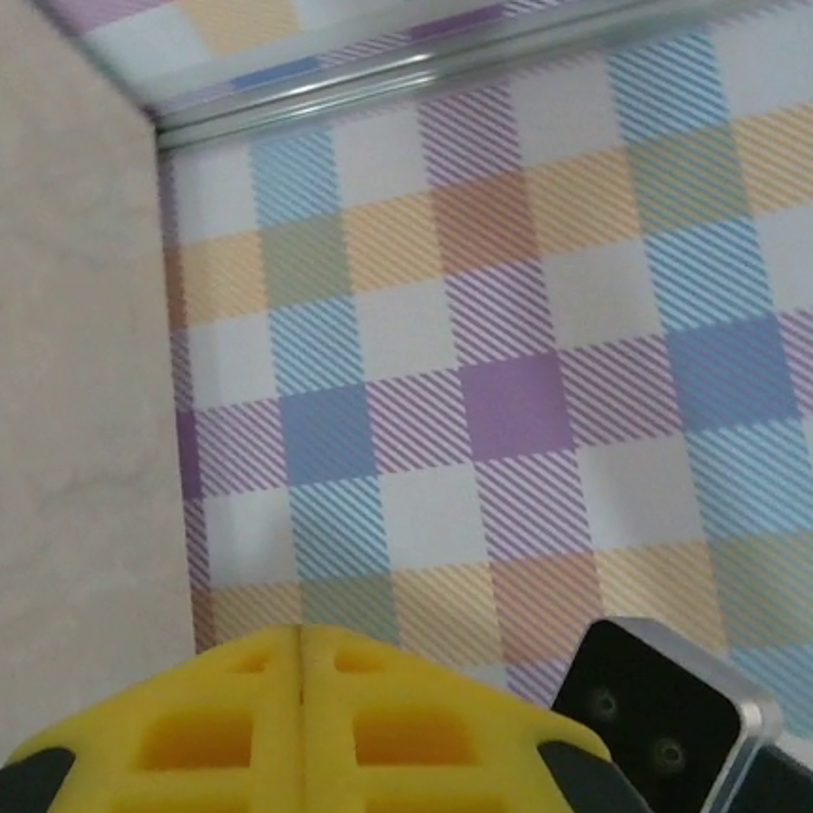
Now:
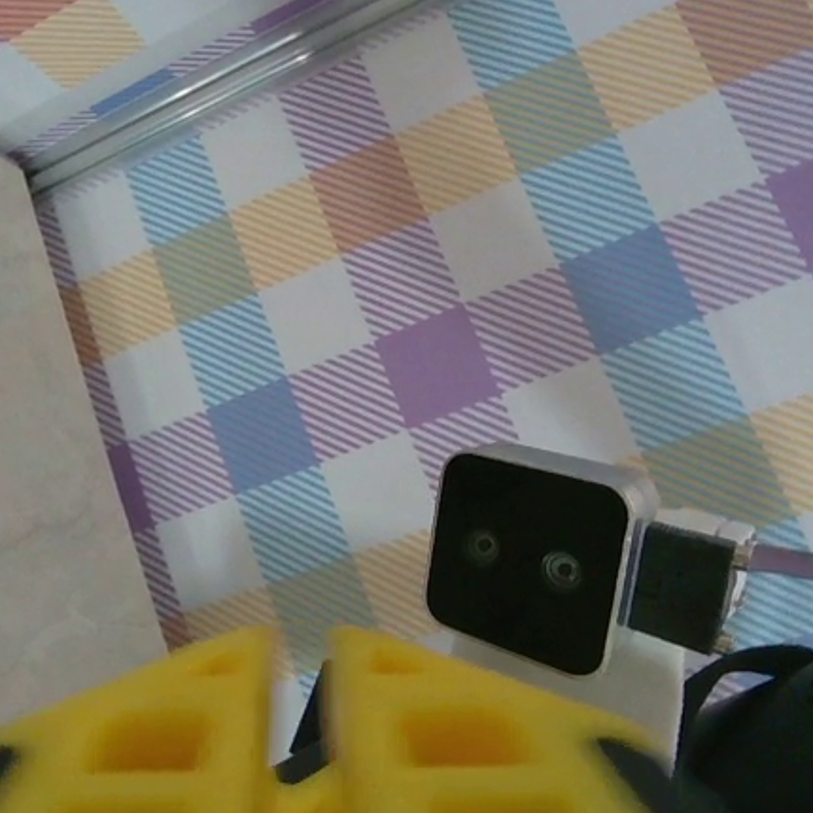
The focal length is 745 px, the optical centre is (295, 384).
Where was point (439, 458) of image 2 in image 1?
[499, 500]
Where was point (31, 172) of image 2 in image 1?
[159, 130]
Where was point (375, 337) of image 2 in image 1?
[460, 364]
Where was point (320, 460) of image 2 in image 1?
[379, 472]
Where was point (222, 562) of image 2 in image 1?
[260, 548]
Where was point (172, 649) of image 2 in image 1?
[194, 621]
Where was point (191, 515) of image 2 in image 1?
[241, 496]
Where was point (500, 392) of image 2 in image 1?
[574, 446]
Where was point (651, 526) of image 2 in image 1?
moved
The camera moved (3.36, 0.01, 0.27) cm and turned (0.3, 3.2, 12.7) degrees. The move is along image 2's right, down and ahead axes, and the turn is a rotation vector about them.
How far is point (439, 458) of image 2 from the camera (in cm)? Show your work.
In image 1: (499, 500)
Lens distortion: small
With the camera's turn undone = (499, 500) rotated by (-0.3, -3.2, -12.7) degrees = (476, 460)
Parallax in x = 476 - 439 = 37 px
Pixels from centre = 476 - 295 = 181 px
Depth = (focal length · move right - pixels from centre · move ahead) / parallax = (745 · 3.36 - 181 · 0.27) / 37 = (2503.2 - 48.87) / 37 = 2454.33 / 37 = 66.3 cm
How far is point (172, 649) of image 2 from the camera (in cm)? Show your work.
In image 1: (194, 621)
Lens distortion: small
With the camera's turn undone = (194, 621) rotated by (-0.3, -3.2, -12.7) degrees = (207, 648)
Parallax in x = 207 - 172 = 35 px
Pixels from centre = 207 - 295 = -88 px
Depth = (focal length · move right - pixels from centre · move ahead) / parallax = (745 · 3.36 - (-88) · 0.27) / 35 = (2503.2 - (-23.76)) / 35 = 2526.96 / 35 = 72.2 cm
